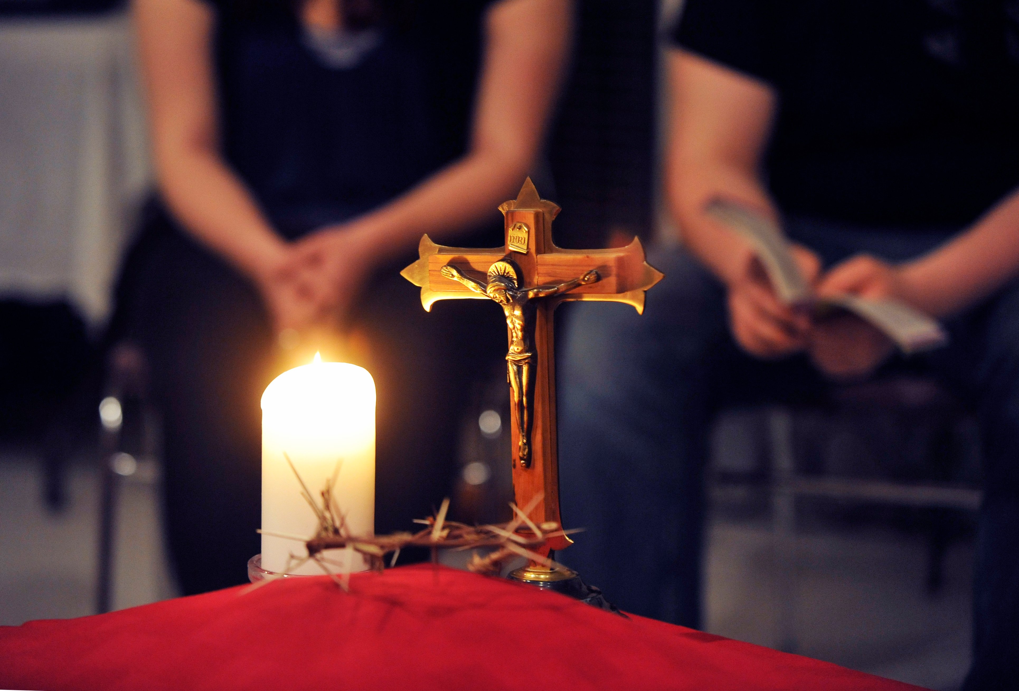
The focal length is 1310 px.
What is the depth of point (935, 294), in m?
1.34
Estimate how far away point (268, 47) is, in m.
1.60
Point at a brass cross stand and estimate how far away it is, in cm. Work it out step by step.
Pixel: (532, 334)
Edge pixels: (526, 181), (550, 587)
Size in the image = √((550 - 526)² + (587 - 181)²) = 407 px
Physical size ≈ 26.6 cm
Depth = focal length × physical size / size in the image = 1310 × 26.6 / 407 = 85.6 cm
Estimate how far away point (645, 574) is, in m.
1.33
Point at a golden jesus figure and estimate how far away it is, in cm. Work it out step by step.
Pixel: (517, 332)
Edge pixels: (506, 257), (529, 464)
Size in the image = √((529 - 506)² + (464 - 257)²) = 208 px
Physical size ≈ 13.5 cm
Depth = focal length × physical size / size in the image = 1310 × 13.5 / 208 = 85.0 cm
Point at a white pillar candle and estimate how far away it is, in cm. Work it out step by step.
Pixel: (315, 450)
Edge pixels: (301, 572), (329, 362)
Size in the image = √((329 - 301)² + (572 - 362)²) = 212 px
Physical size ≈ 13.2 cm
Depth = focal length × physical size / size in the image = 1310 × 13.2 / 212 = 81.6 cm
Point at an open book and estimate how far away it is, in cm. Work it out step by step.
Pixel: (800, 293)
Edge pixels: (706, 210), (938, 346)
Size in the image = √((938 - 706)² + (346 - 210)²) = 269 px
Physical size ≈ 23.0 cm
Depth = focal length × physical size / size in the image = 1310 × 23.0 / 269 = 112.0 cm
